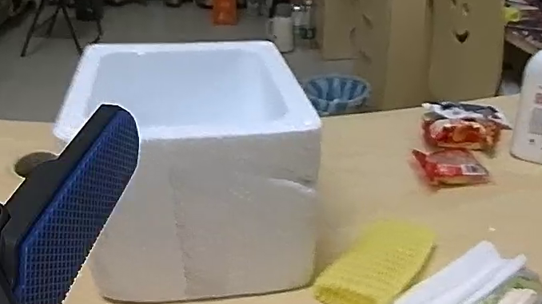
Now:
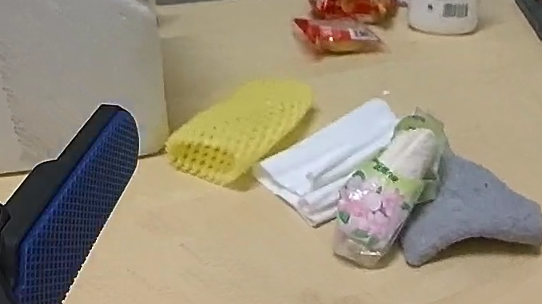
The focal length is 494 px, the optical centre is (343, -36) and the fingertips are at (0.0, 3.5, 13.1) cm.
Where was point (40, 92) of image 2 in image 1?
[212, 250]
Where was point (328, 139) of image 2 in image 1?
[447, 280]
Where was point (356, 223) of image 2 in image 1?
out of view
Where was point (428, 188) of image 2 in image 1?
out of view
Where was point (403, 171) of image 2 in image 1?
out of view
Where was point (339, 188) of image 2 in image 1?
out of view
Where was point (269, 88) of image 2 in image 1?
[399, 233]
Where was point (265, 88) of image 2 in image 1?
[395, 233]
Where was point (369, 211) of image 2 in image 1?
out of view
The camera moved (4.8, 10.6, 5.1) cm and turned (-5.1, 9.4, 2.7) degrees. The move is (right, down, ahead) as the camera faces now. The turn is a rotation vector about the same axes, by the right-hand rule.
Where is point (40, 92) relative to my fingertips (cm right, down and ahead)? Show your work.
Match in image 1: (212, 250)
Lens distortion: too large to triangulate
Depth by eye ≈ 24.7 cm
Right of the camera ≈ -18.1 cm
Down from the camera ≈ 7.7 cm
From the fingertips = (right, down, depth) - fingertips = (-18.1, 7.7, 24.7) - (0.0, 3.5, 13.1) = (-18.1, 4.2, 11.6) cm
Would the fingertips close on that exact spot? no
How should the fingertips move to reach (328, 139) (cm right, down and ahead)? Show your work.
Match in image 1: (447, 280)
Lens distortion: too large to triangulate
Depth by eye ≈ 31.6 cm
Right of the camera ≈ -1.0 cm
Down from the camera ≈ 11.7 cm
From the fingertips = (right, down, depth) - fingertips = (-1.0, 11.7, 31.6) - (0.0, 3.5, 13.1) = (-1.0, 8.2, 18.5) cm
Would the fingertips close on that exact spot? no
